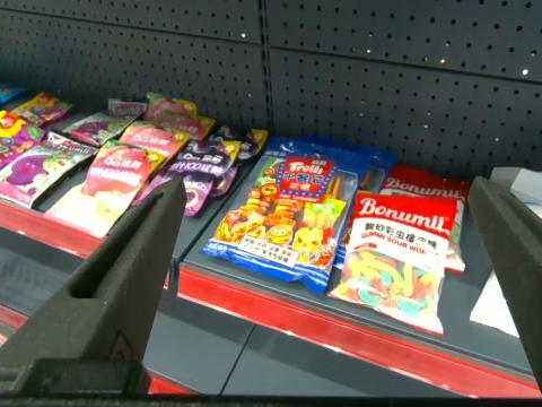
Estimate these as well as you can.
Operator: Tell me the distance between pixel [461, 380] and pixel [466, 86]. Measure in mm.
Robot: 354 millimetres.
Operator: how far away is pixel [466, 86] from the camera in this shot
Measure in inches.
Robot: 18.5 inches.
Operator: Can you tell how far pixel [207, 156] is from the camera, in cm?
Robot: 60.0 centimetres.
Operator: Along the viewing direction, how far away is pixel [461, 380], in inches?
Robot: 14.5 inches.
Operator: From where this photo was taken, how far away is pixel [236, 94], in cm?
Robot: 63.8 centimetres.
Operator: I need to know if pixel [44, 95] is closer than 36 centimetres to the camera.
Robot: No.
